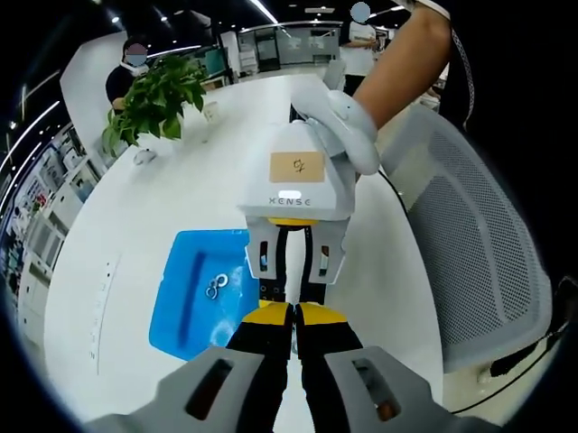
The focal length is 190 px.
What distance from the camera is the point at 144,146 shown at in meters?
0.499

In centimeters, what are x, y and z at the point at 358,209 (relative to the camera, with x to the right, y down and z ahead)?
(10.9, -1.3, 30.2)

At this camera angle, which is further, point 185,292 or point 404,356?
point 185,292

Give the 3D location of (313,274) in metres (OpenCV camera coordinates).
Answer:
(0.018, 0.048, 0.156)

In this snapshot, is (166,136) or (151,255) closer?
(151,255)

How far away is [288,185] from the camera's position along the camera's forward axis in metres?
0.086

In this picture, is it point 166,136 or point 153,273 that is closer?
point 153,273

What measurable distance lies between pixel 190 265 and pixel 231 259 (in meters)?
0.067

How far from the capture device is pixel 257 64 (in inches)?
183.20

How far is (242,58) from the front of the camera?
4.443 m

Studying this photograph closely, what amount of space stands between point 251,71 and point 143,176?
6481mm

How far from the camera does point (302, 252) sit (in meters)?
0.265

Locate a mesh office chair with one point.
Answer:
(470,226)

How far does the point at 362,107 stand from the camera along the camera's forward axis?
0.078m

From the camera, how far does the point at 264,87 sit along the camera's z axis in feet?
3.288

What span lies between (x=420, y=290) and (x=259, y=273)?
21.3 cm

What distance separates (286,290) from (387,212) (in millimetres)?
206

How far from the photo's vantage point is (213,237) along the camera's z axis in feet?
0.785

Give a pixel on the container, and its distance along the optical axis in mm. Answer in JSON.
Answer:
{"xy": [194, 302], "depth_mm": 221}
